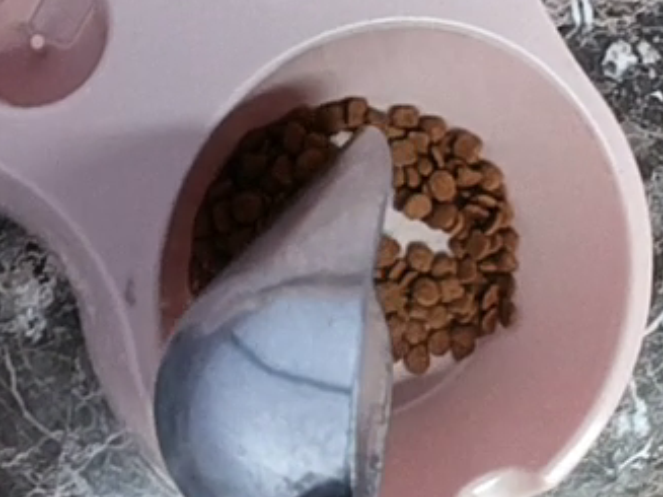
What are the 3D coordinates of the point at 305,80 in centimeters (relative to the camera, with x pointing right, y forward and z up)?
(-0.6, 16.4, 4.0)

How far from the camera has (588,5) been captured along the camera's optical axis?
0.222 metres

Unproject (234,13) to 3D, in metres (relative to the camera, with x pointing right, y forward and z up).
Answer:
(-0.020, 0.137, 0.048)

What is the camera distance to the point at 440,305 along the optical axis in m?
0.209

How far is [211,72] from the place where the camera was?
5.41 inches

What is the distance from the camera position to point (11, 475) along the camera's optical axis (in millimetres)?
180

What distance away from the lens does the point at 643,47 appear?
23.1 cm

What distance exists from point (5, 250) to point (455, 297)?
13.1cm

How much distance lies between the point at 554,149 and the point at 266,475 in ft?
0.426

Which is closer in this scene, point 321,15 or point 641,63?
point 321,15

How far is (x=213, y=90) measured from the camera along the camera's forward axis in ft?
0.452

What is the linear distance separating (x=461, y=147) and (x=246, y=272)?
109 millimetres

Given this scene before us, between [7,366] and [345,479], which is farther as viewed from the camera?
[7,366]

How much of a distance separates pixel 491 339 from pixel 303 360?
13.1 centimetres

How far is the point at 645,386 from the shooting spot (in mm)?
244

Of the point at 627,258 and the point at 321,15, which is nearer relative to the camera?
the point at 321,15

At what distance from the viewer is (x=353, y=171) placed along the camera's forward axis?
138 mm

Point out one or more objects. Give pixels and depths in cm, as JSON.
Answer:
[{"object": "metal scoop", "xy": [282, 366], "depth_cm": 9.7}]
